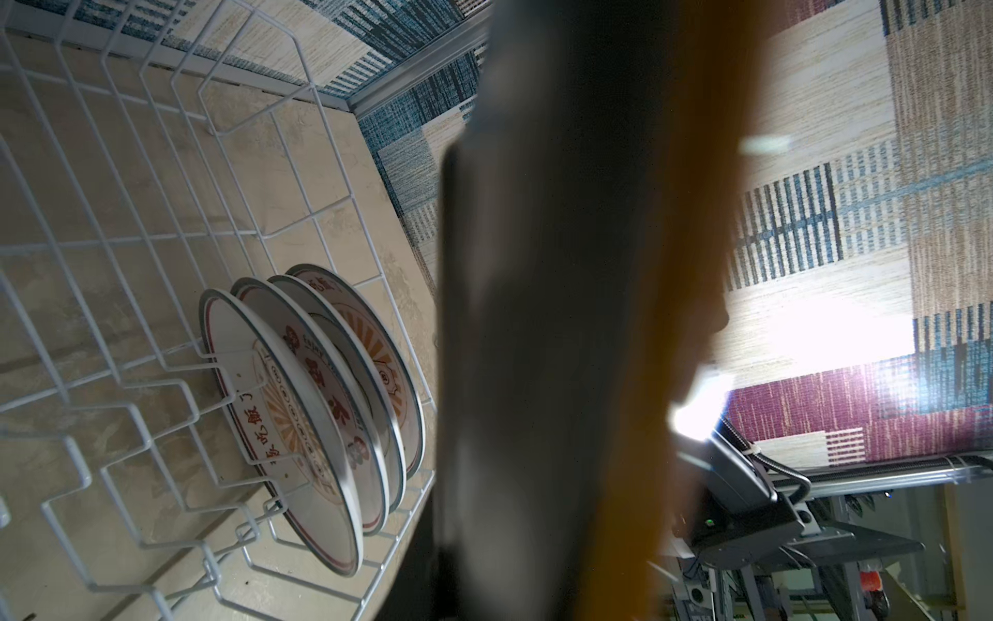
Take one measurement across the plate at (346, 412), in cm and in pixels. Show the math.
Physical size: about 15.2 cm
Edge pixels: (263, 280), (388, 507)
Size in the image = sqrt((388 - 263)^2 + (507 - 280)^2) = 259 px
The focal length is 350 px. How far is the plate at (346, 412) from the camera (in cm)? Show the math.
Depth = focal length * physical size / size in the image = 350 * 15.2 / 259 = 20.5 cm
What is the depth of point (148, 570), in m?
0.233
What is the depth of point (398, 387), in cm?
24.2
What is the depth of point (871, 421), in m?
0.680
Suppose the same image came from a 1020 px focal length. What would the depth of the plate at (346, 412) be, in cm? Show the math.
Depth = focal length * physical size / size in the image = 1020 * 15.2 / 259 = 59.9 cm
